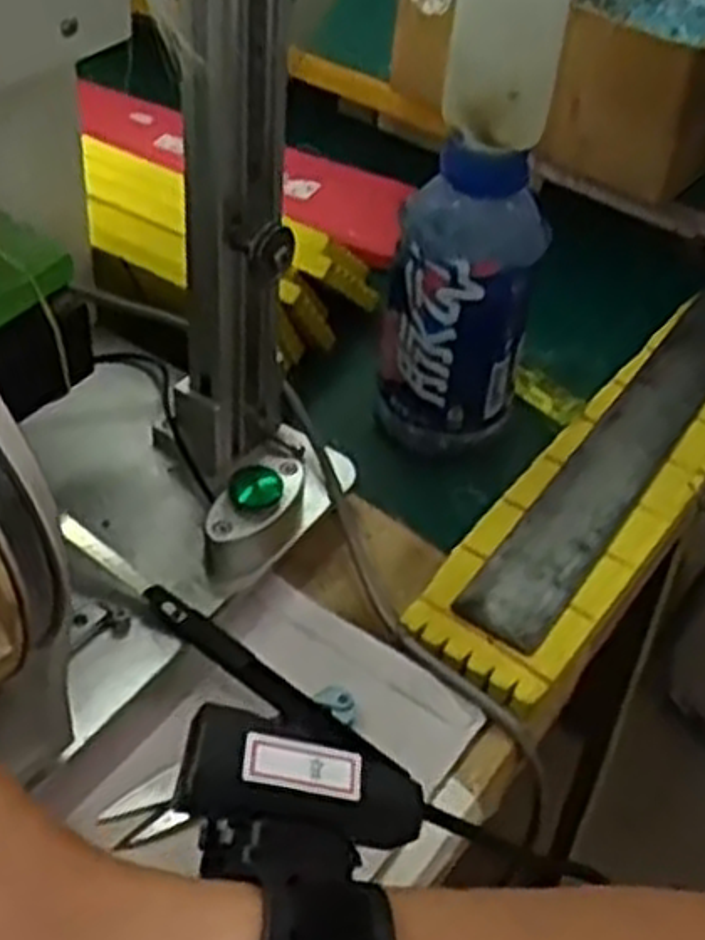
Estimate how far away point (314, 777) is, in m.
0.326
